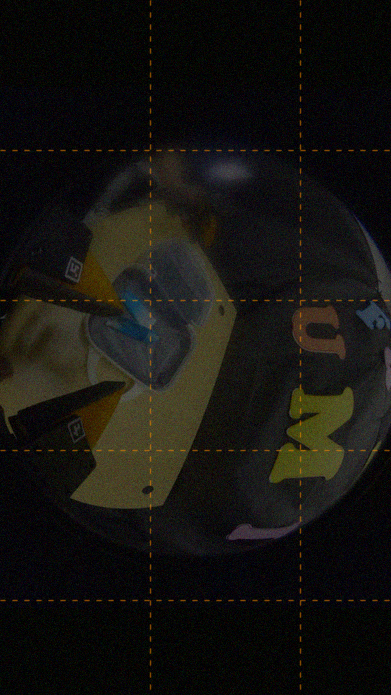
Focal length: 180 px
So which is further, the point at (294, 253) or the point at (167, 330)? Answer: The more distant is the point at (294, 253).
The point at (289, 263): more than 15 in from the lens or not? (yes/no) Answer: yes
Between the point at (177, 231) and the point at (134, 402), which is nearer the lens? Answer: Should be the point at (134, 402).
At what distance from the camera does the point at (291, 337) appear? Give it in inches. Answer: 20.9 in, roughly.
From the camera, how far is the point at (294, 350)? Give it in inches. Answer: Roughly 20.4 in.
